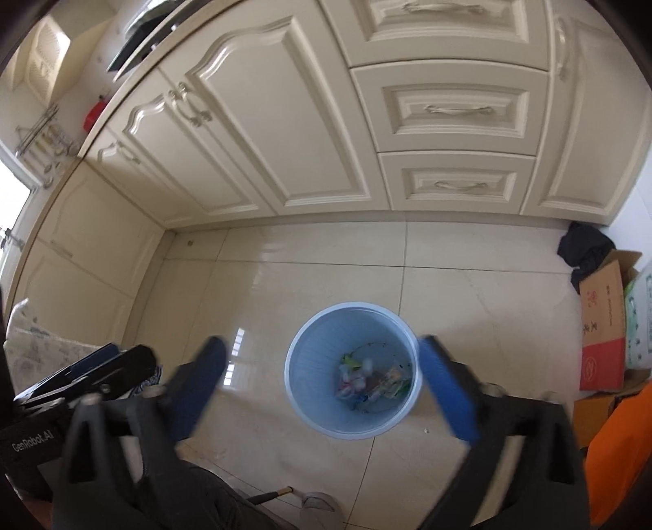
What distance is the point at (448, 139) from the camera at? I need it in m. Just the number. 0.454
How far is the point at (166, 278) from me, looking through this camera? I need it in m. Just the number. 1.127
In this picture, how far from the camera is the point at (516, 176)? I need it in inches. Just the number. 18.1
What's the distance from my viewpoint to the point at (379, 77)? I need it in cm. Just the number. 37.0
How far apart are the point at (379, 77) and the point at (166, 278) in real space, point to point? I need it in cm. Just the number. 125.1
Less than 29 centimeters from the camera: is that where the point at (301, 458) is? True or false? false
